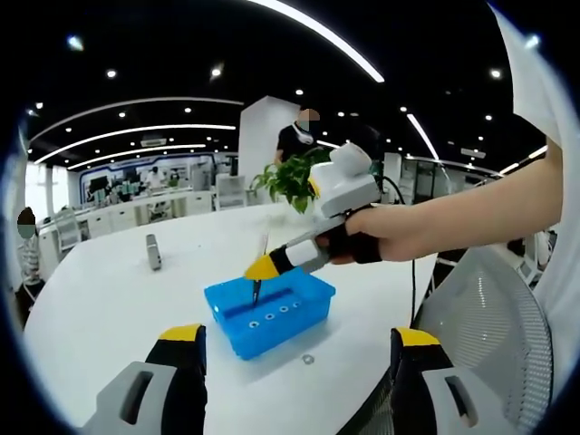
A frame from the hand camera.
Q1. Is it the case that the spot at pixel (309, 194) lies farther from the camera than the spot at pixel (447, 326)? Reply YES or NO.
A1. YES

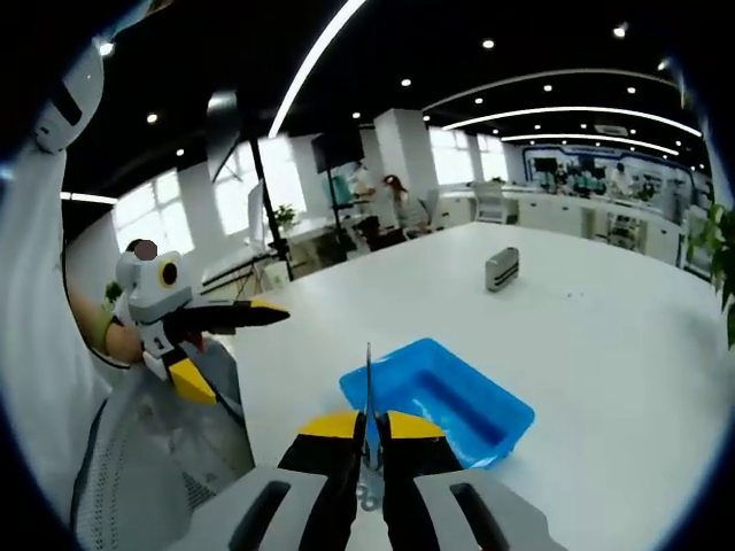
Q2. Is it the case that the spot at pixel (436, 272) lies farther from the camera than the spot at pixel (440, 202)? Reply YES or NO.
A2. NO

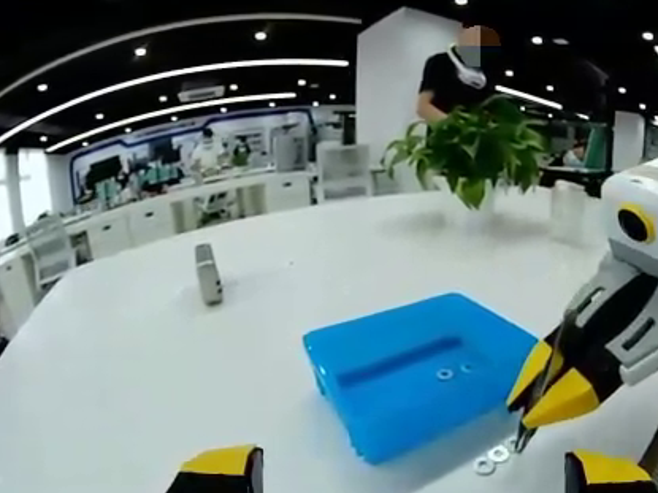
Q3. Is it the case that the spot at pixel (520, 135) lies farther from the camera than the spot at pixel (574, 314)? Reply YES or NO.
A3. YES

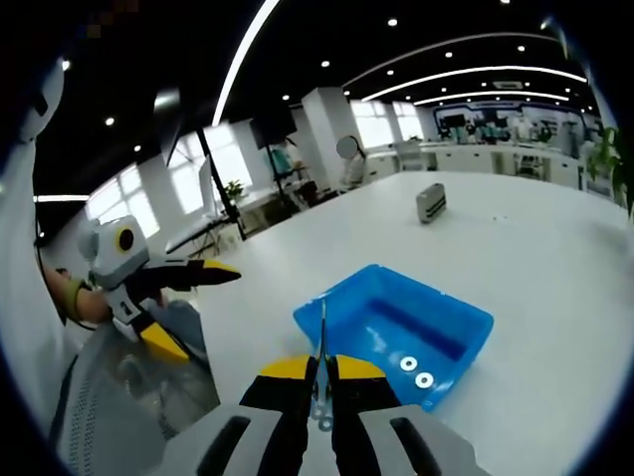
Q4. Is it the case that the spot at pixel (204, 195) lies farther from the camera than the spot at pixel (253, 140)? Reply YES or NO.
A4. NO

